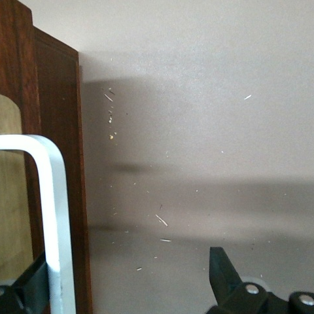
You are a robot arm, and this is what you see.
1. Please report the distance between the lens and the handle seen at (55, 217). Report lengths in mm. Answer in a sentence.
I'd say 121 mm.
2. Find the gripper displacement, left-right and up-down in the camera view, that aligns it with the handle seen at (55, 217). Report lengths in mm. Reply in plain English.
Needs 36 mm left and 38 mm up to point at the handle seen at (55, 217).
